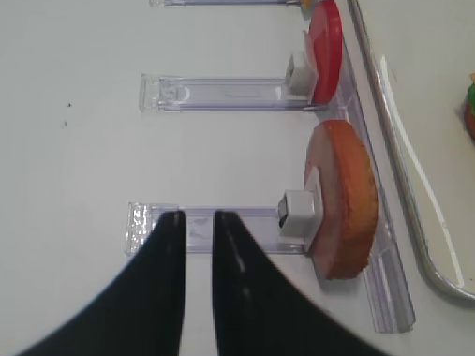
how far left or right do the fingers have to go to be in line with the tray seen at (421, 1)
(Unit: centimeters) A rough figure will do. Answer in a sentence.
To be in line with the tray seen at (421, 1), the fingertips should slide 23cm to the right.
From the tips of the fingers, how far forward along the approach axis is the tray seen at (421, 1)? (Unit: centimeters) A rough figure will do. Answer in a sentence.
The gripper's remaining advance to be level with the tray seen at (421, 1) is 37cm.
